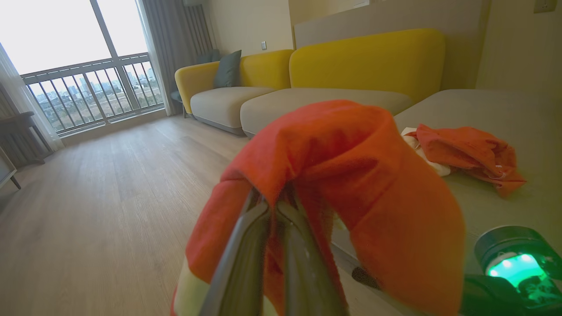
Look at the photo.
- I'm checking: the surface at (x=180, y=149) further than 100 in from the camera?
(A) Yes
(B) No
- (B)
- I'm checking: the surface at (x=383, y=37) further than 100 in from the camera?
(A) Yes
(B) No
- (B)
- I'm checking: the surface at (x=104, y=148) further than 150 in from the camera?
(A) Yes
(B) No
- (B)
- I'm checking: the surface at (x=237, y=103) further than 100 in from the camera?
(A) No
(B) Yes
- (A)
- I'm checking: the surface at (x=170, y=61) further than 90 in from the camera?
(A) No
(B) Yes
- (B)
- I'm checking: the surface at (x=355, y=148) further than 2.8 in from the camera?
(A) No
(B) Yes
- (B)
